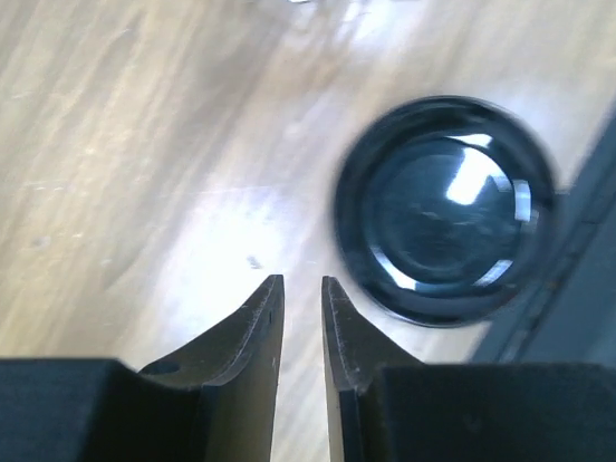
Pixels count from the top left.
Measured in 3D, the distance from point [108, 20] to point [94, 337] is 222 millimeters.
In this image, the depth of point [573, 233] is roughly 297 millimeters.
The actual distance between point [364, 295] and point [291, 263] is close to 55 millimeters.
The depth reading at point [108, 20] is 303 millimeters.
